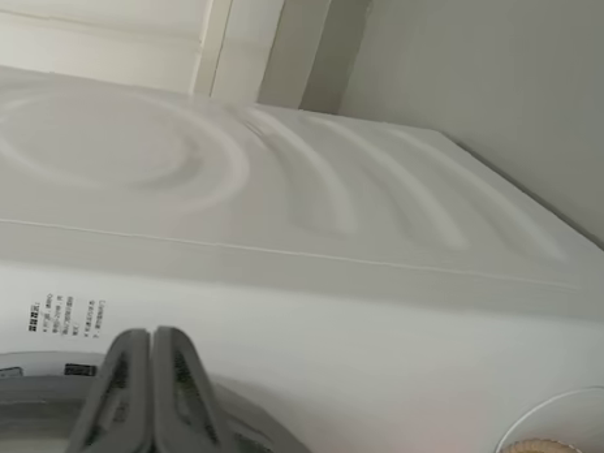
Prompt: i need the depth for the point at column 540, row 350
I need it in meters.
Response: The distance between the lens and the point at column 540, row 350 is 0.50 meters.

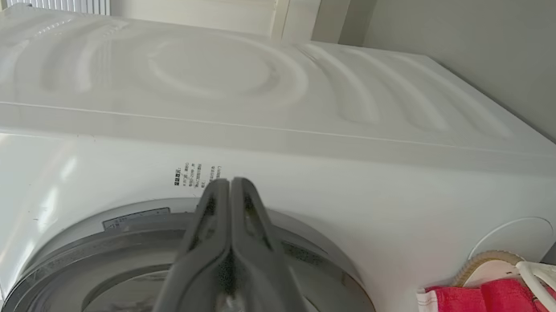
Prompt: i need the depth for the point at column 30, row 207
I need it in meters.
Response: The distance between the lens and the point at column 30, row 207 is 0.41 meters.

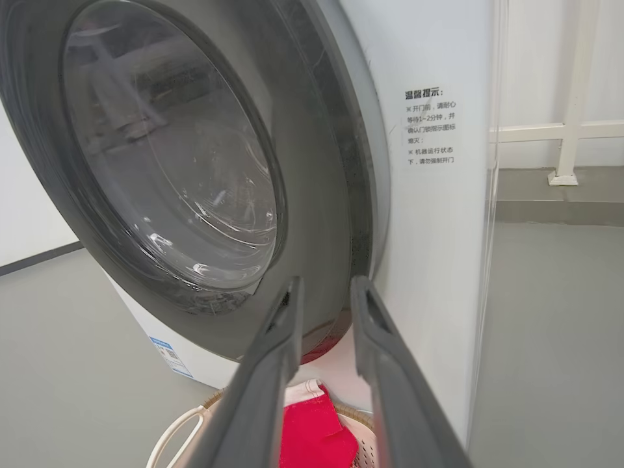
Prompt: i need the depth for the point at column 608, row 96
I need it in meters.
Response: The distance between the lens and the point at column 608, row 96 is 0.84 meters.

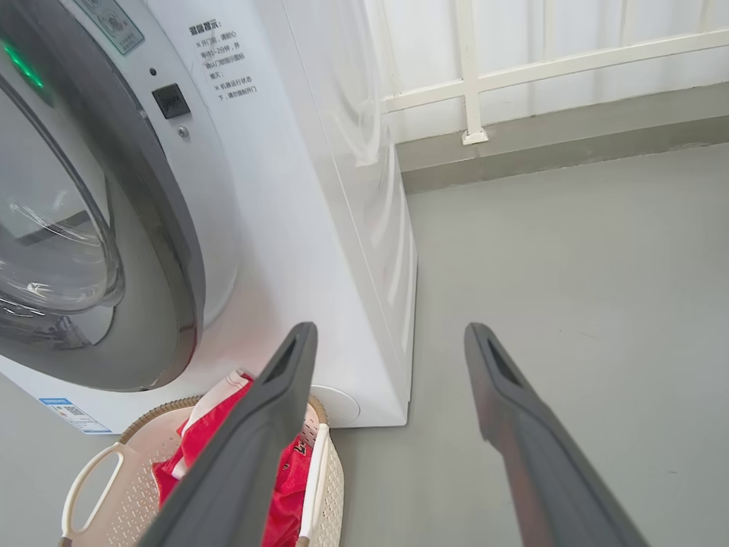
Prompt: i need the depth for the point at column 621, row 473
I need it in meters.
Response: The distance between the lens and the point at column 621, row 473 is 0.42 meters.

